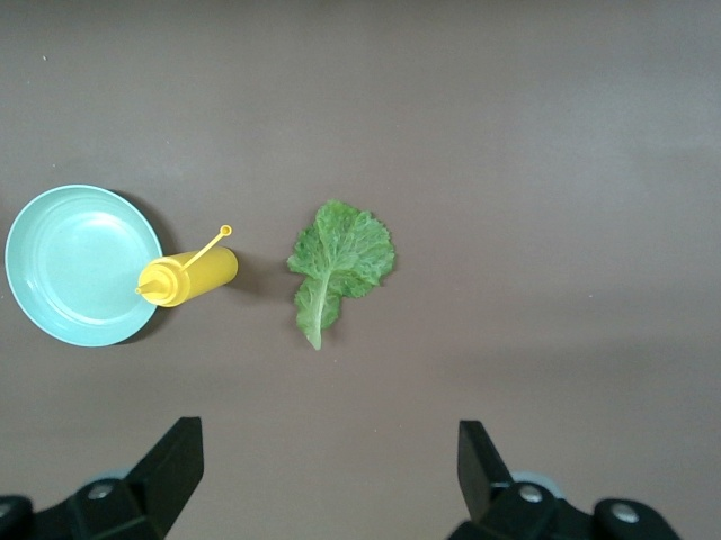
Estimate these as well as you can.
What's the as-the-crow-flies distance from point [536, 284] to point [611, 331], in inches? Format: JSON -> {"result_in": 4.3}
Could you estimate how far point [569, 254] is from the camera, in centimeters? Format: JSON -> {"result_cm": 52.2}
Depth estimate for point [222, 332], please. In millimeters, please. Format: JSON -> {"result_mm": 554}
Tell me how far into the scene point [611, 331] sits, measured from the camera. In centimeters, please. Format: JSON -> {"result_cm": 53.2}
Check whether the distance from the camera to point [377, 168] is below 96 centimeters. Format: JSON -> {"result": true}
